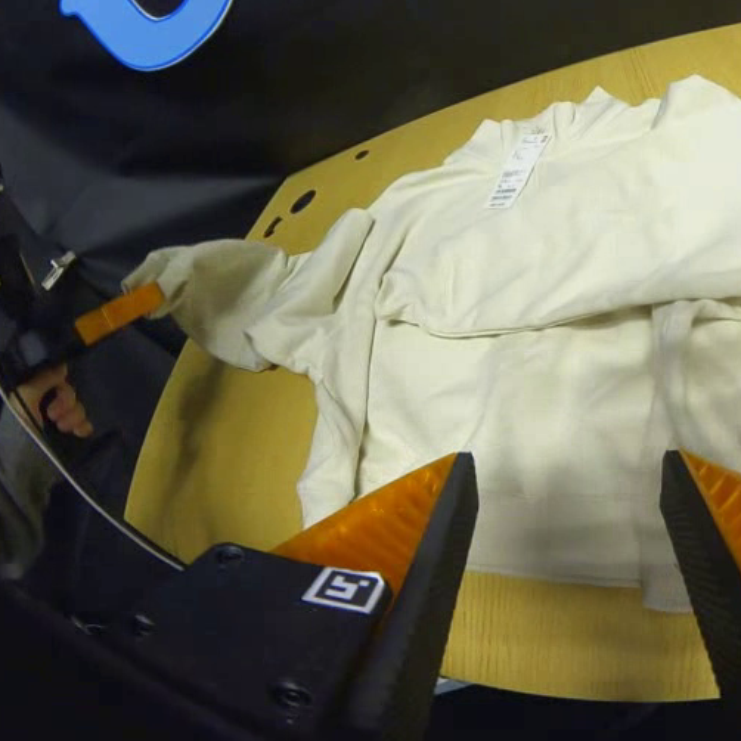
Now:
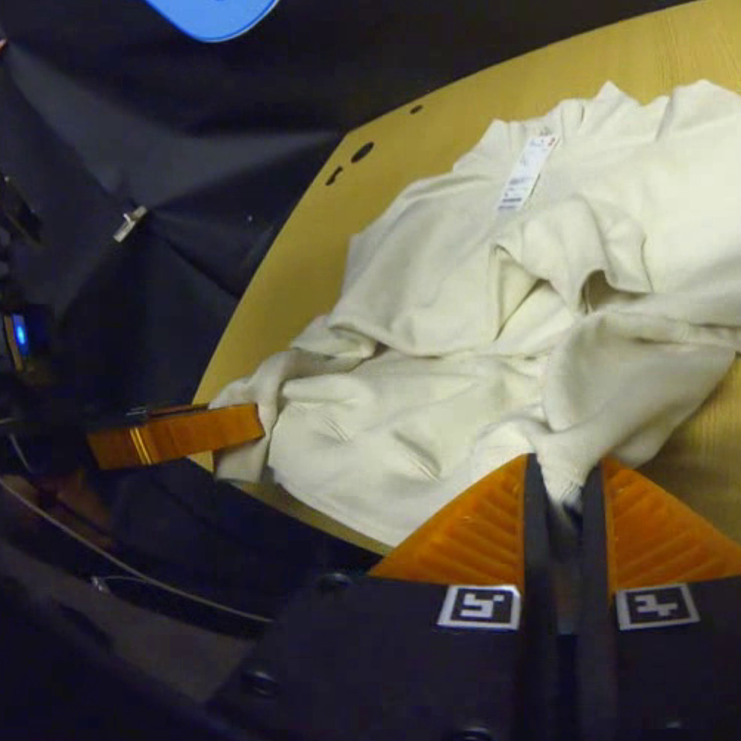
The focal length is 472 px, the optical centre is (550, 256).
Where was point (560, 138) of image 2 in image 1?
[552, 136]
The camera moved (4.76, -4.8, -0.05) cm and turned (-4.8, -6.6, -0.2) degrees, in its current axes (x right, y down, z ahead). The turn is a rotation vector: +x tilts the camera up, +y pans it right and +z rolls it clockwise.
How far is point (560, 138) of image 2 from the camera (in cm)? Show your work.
Match in image 1: (552, 136)
Lens distortion: too large to triangulate
Estimated depth ≈ 48.1 cm
